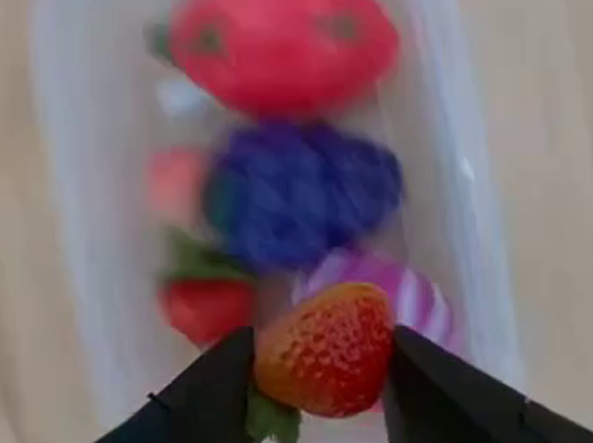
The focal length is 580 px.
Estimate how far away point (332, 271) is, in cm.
17.1
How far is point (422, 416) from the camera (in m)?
0.08
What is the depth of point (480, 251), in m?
0.20
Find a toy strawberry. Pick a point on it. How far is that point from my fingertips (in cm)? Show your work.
Where the fingertips would meet: pixel (316, 348), depth ~ 10.9 cm
Toy strawberry: pixel (325, 353), depth ~ 9.4 cm
Ahead = object depth - fingertip depth = 9.4 - 10.9 = -1.5 cm
Right of the fingertips ~ 0.0 cm
Down from the fingertips ~ -0.2 cm
Distance = sqrt(ahead**2 + right**2 + down**2) = sqrt((-1.5)**2 + 0.0**2 + (-0.2)**2) = 1.5 cm
